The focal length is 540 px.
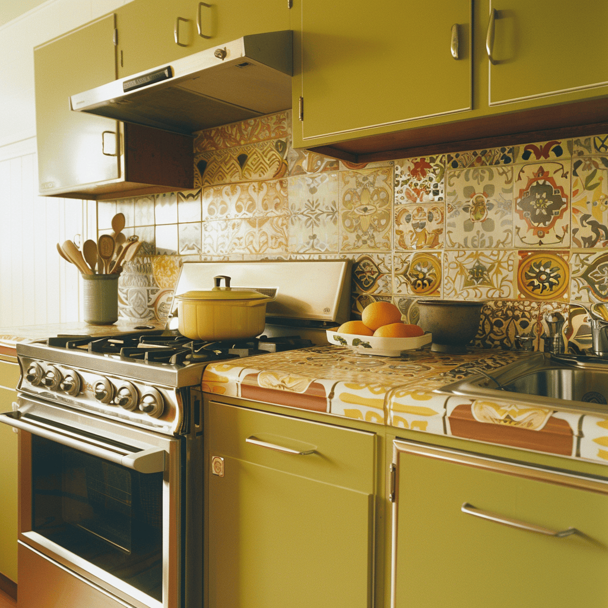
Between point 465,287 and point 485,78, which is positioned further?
point 465,287

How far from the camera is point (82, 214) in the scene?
2.73 m

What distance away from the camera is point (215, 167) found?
2168 millimetres

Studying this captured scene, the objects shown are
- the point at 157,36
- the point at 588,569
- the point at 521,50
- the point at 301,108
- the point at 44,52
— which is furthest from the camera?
the point at 44,52

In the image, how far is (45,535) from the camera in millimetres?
1637

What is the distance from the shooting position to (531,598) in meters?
0.82

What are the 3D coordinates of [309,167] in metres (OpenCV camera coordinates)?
(0.02, -0.47, 1.86)

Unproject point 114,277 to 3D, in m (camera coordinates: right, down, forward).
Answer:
(-0.81, -0.11, 2.30)

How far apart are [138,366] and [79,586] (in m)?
0.68

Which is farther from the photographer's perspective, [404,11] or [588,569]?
[404,11]

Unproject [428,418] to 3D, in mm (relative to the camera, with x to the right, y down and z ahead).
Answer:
(214, 196, 917)

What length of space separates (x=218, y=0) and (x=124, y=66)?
50cm

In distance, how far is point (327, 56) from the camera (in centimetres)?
142

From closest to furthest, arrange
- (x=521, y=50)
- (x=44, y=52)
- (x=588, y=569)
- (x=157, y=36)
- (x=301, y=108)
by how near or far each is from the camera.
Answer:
(x=588, y=569)
(x=521, y=50)
(x=301, y=108)
(x=157, y=36)
(x=44, y=52)

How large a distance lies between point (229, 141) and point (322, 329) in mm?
890

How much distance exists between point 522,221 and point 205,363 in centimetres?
92

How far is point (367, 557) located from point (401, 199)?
3.43 feet

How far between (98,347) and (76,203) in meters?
1.53

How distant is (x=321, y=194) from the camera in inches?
72.0

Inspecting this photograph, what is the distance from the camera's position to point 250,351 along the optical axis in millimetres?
1433

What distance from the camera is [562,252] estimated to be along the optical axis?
4.55ft

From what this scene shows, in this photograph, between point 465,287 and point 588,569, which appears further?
point 465,287

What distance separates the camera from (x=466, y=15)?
1.19 m
